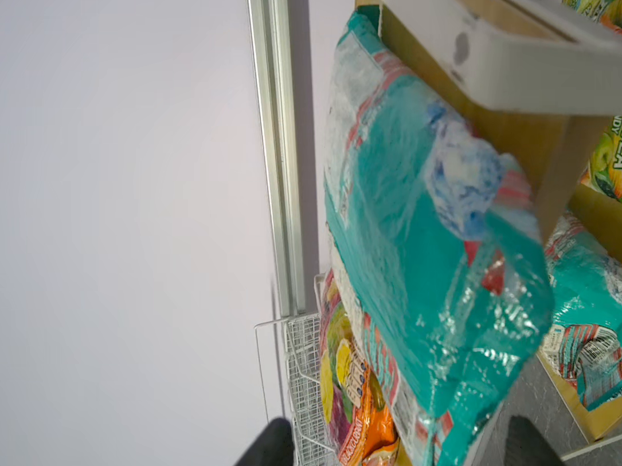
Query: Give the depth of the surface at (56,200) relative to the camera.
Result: The surface at (56,200) sits 39.9 centimeters from the camera.
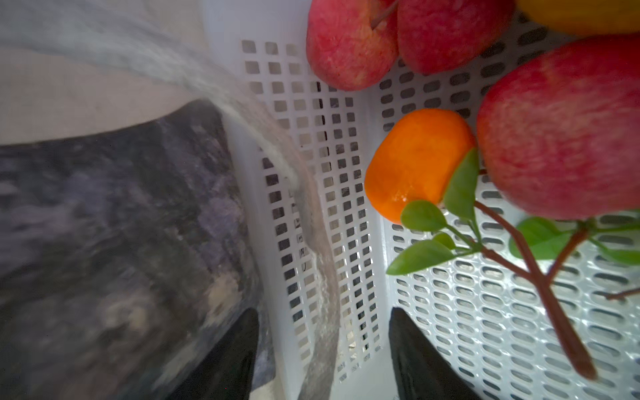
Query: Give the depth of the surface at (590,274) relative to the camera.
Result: The surface at (590,274) sits 11.5 centimeters from the camera.
